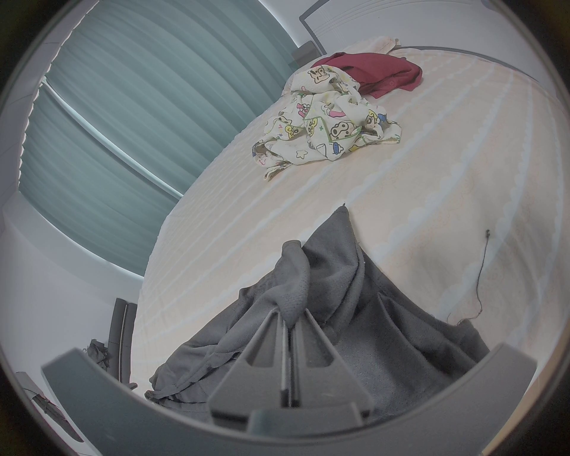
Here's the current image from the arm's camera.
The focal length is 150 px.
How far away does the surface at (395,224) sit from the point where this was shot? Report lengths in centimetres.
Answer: 14.0 centimetres
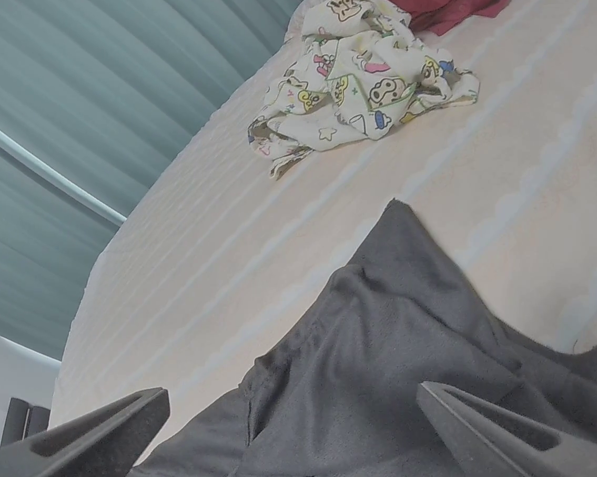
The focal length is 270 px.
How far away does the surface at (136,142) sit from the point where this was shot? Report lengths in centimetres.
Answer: 128.9 centimetres
